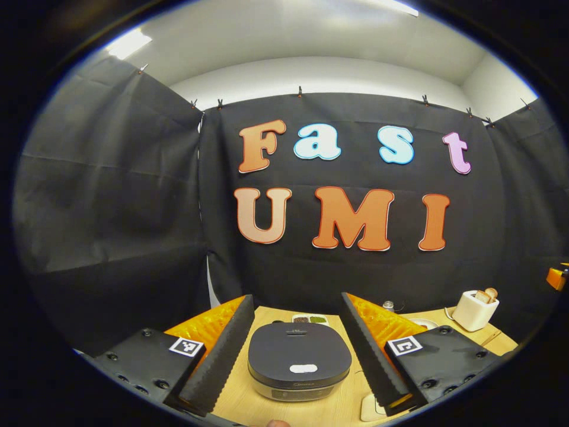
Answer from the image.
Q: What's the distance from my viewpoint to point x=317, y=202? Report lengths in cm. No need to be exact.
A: 80 cm.
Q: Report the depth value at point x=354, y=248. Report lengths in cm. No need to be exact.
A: 77 cm.
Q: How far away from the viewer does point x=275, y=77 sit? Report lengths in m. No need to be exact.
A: 0.86 m.
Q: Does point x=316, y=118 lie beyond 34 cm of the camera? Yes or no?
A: Yes.
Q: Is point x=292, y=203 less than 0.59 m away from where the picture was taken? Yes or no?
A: No.
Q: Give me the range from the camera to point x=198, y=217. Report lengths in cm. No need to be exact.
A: 96 cm.
